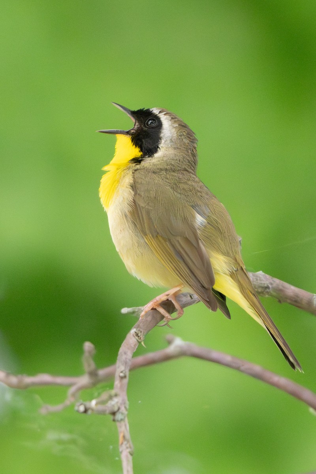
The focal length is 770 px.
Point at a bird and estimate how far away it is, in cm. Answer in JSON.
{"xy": [175, 222], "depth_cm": 27.8}
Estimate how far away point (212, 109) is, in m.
0.332
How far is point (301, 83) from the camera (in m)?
0.340
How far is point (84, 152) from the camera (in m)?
0.317
